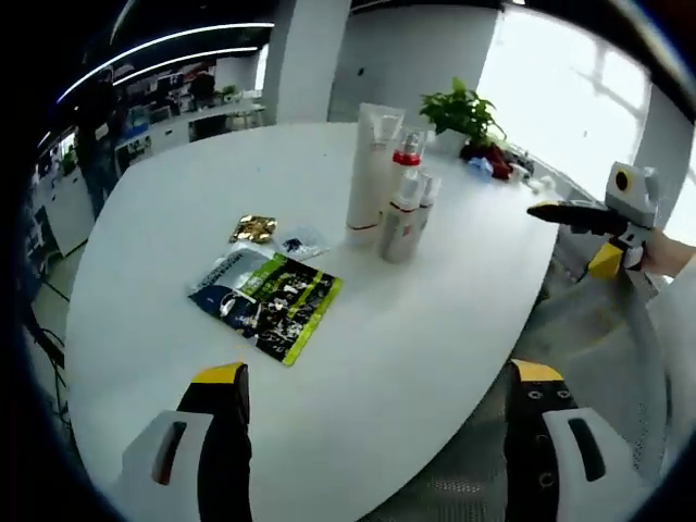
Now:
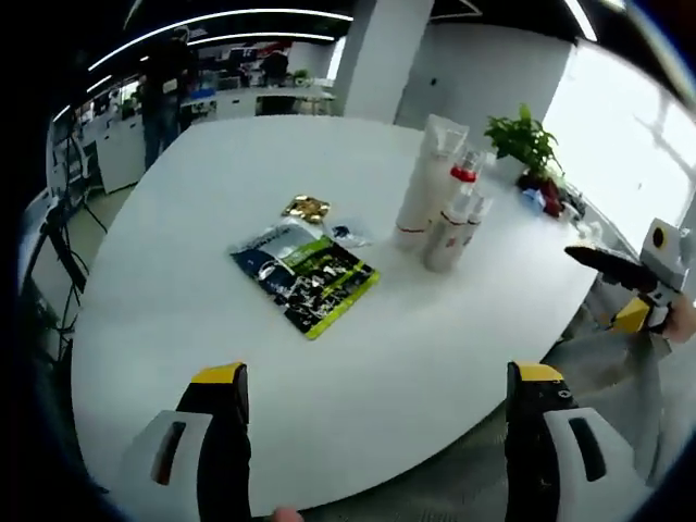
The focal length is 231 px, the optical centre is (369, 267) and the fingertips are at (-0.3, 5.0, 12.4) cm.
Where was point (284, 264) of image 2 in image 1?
[243, 293]
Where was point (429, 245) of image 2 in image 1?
[384, 238]
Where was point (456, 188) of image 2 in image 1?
[401, 174]
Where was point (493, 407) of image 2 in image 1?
[489, 385]
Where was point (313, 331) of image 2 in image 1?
[289, 356]
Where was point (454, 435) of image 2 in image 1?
[453, 431]
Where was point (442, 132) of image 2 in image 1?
[377, 119]
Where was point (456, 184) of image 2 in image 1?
[400, 170]
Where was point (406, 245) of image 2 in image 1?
[361, 243]
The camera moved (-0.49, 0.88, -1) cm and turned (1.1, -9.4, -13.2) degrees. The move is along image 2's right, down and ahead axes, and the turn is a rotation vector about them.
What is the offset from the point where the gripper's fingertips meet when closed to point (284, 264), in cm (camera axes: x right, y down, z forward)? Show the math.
Match in image 1: (243, 293)
Lens distortion: too large to triangulate
Depth by eye ≈ 25.3 cm
Right of the camera ≈ -9.8 cm
Down from the camera ≈ -0.4 cm
From the fingertips = (right, down, depth) − fingertips = (-9.8, -0.4, 25.3) − (-0.3, 5.0, 12.4) = (-9.5, -5.4, 12.9) cm
Between the fingers? no
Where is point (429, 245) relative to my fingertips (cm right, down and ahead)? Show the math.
Match in image 1: (384, 238)
Lens distortion: small
With the camera's turn undone = (384, 238) rotated by (-1.1, 9.4, 13.2) degrees = (428, 250)
Shift in y = 250 − 245 = 5 px, too small to triangulate
Depth by eye ≈ 29.3 cm
Right of the camera = (x − centre x) × depth ÷ focal length = (429 − 369) × 29.3 ÷ 231 = 7.6 cm
Down from the camera = (y − centre y) × depth ÷ focal length = (245 − 267) × 29.3 ÷ 231 = -2.8 cm
From the fingertips = (right, down, depth) − fingertips = (7.6, -2.8, 29.3) − (-0.3, 5.0, 12.4) = (7.9, -7.8, 16.9) cm
Between the fingers? no
